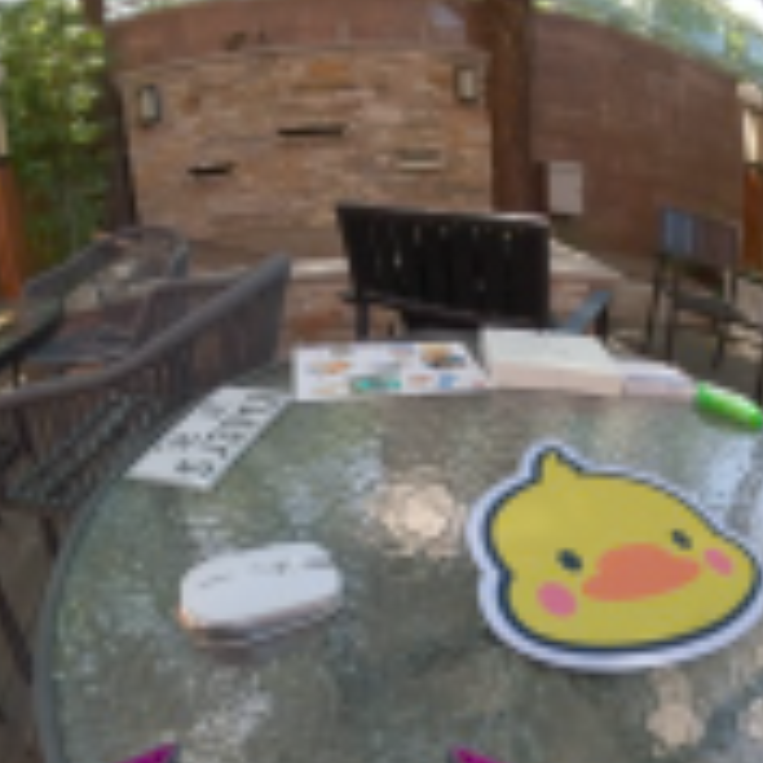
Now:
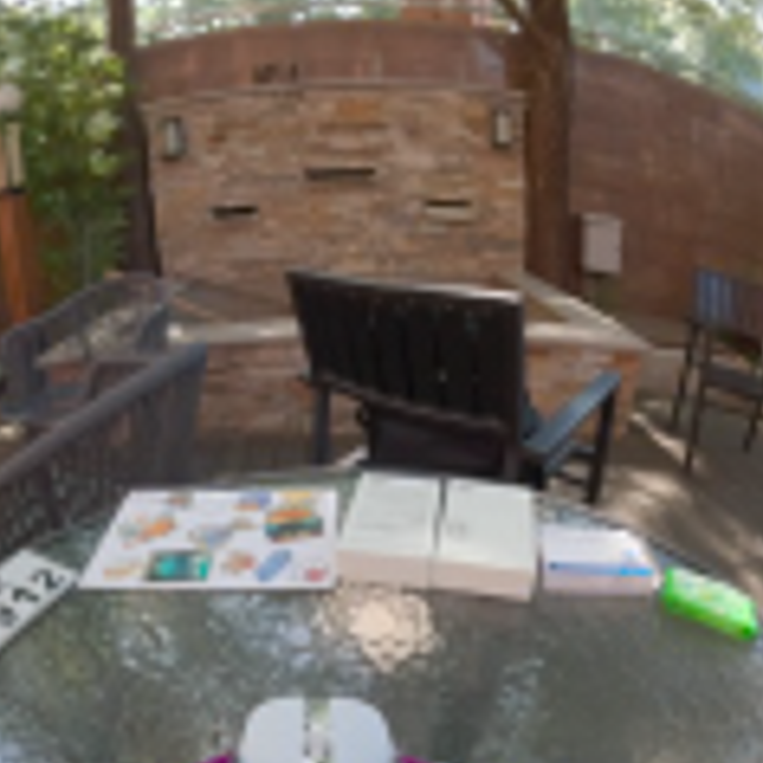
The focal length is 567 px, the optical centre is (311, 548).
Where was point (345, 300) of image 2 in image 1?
[392, 225]
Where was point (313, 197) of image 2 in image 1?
[287, 154]
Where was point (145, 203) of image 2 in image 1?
[122, 168]
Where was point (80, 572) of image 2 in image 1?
[292, 393]
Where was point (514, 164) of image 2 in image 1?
[479, 117]
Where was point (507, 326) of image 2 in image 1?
[539, 242]
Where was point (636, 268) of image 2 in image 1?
[598, 209]
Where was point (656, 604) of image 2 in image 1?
[694, 405]
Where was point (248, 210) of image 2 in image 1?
[225, 169]
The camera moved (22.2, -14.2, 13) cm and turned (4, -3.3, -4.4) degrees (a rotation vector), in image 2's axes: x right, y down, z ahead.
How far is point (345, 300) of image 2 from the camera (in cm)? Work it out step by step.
In image 1: (392, 225)
Lens distortion: too large to triangulate
Depth ≈ 91.7 cm
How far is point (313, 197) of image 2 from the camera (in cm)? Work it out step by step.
In image 1: (287, 154)
Lens distortion: too large to triangulate
Depth ≈ 333.4 cm
